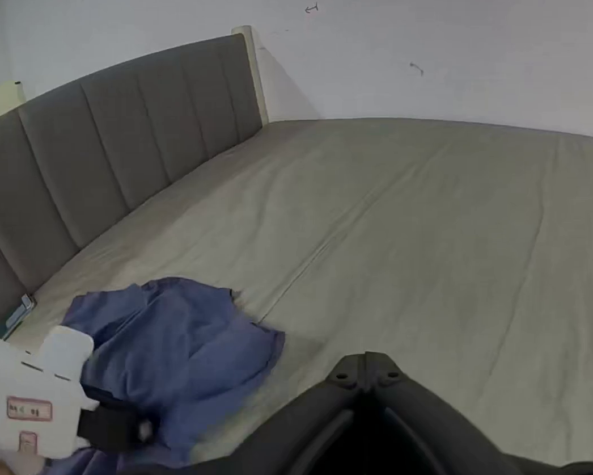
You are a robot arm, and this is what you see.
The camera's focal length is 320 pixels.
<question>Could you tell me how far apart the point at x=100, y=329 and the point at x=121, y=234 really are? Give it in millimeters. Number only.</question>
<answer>317</answer>
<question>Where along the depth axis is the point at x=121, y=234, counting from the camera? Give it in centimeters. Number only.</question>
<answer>67.5</answer>
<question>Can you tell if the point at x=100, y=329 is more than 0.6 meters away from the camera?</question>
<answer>No.</answer>
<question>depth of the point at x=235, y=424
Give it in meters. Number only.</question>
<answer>0.284</answer>
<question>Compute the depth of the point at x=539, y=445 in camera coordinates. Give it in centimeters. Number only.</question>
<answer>18.2</answer>
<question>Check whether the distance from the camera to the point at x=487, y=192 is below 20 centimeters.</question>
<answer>No.</answer>
